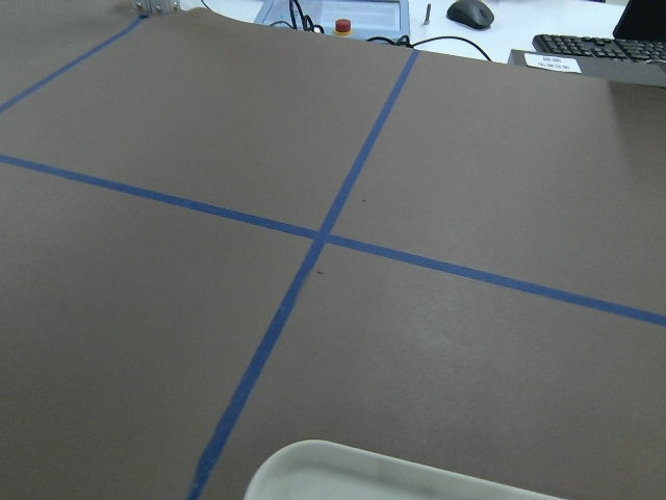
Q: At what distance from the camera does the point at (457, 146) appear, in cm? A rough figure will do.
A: approximately 50 cm
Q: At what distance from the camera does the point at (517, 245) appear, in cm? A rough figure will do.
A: approximately 40 cm
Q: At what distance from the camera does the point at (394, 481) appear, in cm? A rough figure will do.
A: approximately 27 cm
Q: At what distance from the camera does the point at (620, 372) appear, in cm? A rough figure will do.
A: approximately 32 cm
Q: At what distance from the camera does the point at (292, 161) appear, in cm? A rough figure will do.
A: approximately 47 cm
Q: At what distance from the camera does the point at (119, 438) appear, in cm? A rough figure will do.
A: approximately 28 cm
